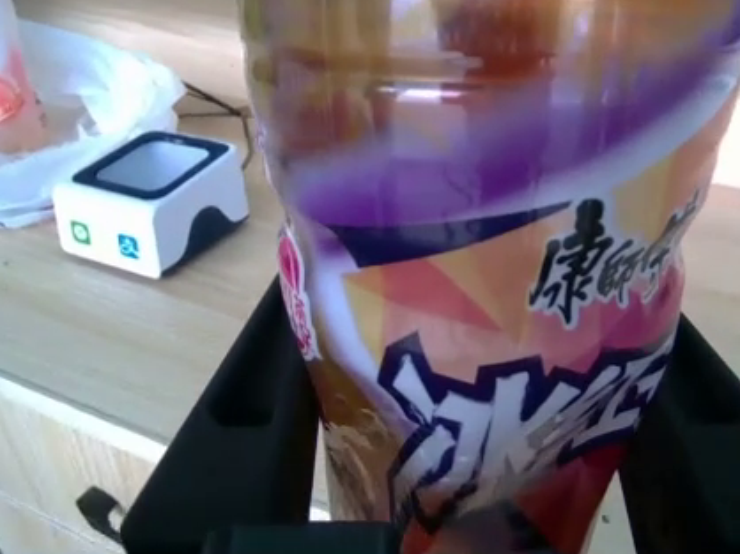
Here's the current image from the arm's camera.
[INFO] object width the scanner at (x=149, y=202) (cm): 14
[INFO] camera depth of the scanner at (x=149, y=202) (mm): 390
